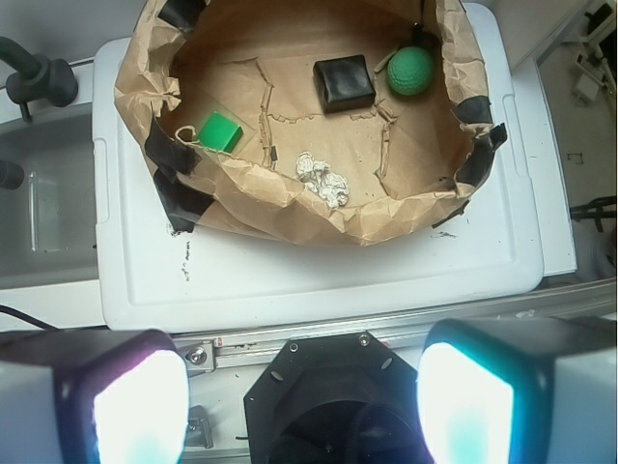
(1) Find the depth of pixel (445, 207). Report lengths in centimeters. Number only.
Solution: 18.3
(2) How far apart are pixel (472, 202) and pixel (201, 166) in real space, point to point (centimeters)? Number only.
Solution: 24.4
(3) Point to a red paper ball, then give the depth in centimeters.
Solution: not found
